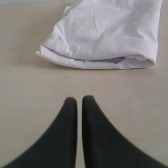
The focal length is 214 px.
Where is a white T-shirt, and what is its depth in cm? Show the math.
Pixel: (107, 29)
Endpoints: (54, 24), (158, 26)
Size in the image = √((158 − 54)² + (26 − 24)²) = 104 px
Physical size ≈ 21.1 cm
Distance = focal length × physical size / size in the image = 214 × 21.1 / 104 = 43.4 cm
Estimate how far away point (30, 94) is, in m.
0.380
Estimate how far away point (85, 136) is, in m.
0.089
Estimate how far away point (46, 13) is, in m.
0.644
